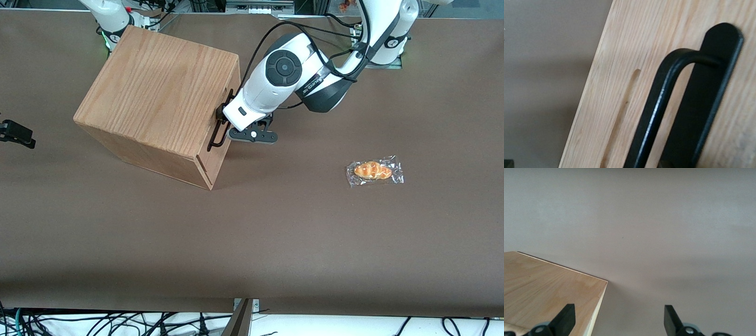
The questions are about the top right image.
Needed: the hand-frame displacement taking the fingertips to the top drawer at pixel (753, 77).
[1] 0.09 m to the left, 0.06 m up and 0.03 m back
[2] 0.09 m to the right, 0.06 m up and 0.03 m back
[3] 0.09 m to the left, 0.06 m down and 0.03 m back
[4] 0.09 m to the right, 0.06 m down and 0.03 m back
[2]

